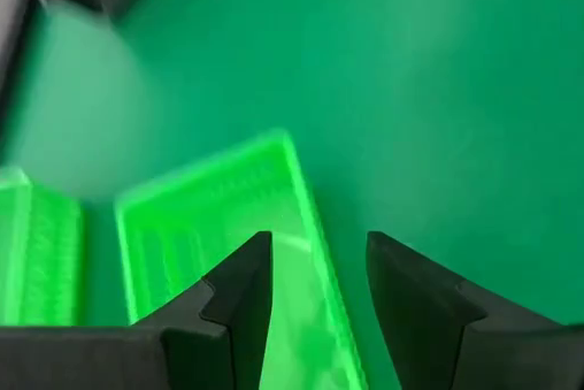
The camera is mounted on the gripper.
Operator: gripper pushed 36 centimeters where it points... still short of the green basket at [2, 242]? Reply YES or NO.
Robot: NO
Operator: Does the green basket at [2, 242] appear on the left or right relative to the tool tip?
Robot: left
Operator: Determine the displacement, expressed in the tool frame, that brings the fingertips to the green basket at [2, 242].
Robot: 25.4 centimeters left, 9.6 centimeters down, 18.3 centimeters forward
